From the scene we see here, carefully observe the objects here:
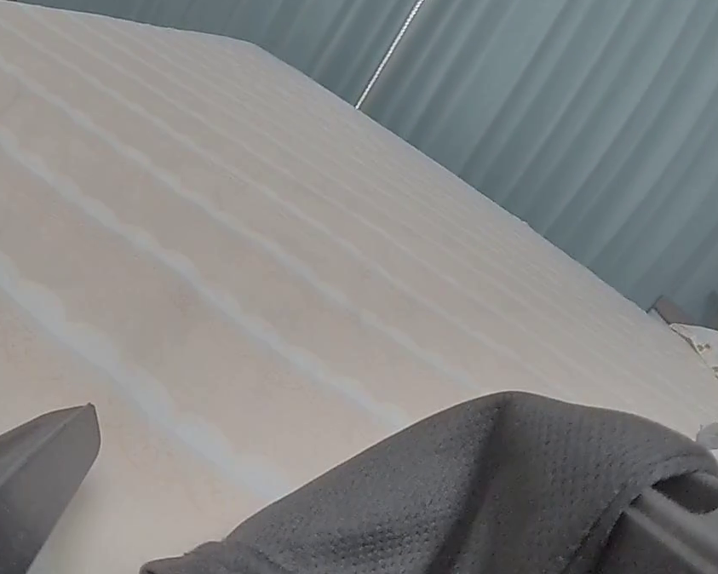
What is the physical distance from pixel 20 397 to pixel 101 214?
12.4 cm

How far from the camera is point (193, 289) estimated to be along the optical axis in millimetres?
221

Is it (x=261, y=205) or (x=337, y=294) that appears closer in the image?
(x=337, y=294)

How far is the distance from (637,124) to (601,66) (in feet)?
0.733

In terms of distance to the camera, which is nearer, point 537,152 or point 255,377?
point 255,377

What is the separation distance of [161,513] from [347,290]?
20.5 cm

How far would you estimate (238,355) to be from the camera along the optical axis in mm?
206

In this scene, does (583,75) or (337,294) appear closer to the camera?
(337,294)

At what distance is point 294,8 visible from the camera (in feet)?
4.158

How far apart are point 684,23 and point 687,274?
2.829 ft

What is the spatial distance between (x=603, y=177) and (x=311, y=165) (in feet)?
4.052

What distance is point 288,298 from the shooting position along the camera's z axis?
26.6 cm

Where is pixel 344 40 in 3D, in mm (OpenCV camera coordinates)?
(-33, -797, 1292)

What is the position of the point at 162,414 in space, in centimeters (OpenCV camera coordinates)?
(-7.3, 5.1, 15.9)

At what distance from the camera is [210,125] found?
0.413 meters

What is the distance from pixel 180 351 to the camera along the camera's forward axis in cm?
18.6

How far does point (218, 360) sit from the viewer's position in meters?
0.196

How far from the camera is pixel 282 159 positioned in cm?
45.3

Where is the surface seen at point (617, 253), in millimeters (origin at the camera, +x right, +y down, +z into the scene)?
(903, -88, 1451)

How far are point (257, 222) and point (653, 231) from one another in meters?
1.549

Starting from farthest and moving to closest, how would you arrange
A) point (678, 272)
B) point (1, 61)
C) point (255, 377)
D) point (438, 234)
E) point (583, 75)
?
1. point (678, 272)
2. point (583, 75)
3. point (438, 234)
4. point (1, 61)
5. point (255, 377)

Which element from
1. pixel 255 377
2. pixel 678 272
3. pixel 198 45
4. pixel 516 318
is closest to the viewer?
pixel 255 377

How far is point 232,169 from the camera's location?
0.358 m
